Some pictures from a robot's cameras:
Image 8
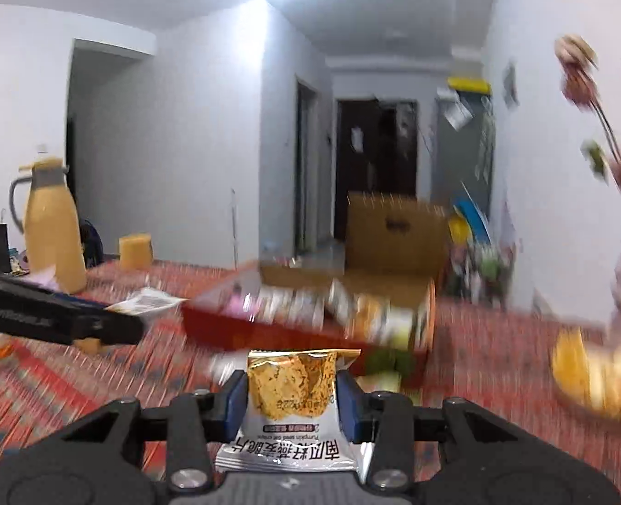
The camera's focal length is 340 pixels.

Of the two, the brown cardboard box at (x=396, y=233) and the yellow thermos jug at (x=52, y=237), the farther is the brown cardboard box.
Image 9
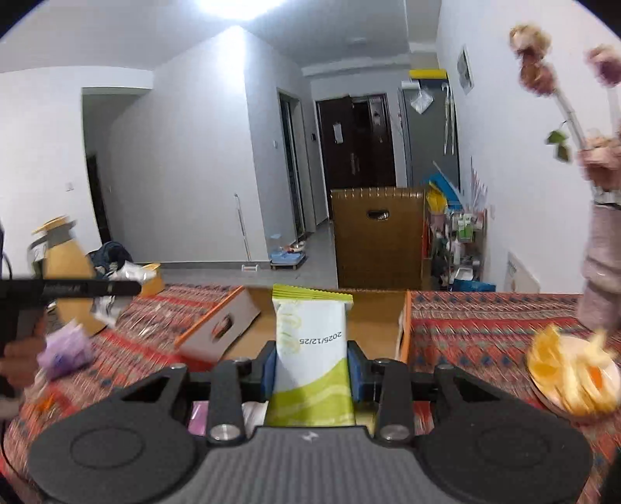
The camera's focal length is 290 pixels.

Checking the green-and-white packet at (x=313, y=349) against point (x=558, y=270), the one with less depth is the green-and-white packet at (x=313, y=349).
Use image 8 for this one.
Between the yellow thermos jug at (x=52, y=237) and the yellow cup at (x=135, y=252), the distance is 0.27 metres.
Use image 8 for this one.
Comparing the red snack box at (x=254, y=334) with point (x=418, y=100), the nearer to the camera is the red snack box at (x=254, y=334).
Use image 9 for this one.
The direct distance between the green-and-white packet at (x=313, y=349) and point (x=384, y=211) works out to 1.12 metres.
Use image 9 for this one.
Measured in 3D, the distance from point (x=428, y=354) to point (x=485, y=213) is 1.72 metres.
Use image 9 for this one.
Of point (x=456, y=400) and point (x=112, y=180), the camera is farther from point (x=112, y=180).
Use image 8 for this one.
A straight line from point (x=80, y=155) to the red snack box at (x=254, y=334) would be 4.65 metres long.
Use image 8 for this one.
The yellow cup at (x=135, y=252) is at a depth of 0.84 metres.
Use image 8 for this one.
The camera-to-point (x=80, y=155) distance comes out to 3.68 metres.
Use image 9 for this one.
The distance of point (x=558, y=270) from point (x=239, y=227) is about 2.88 metres.
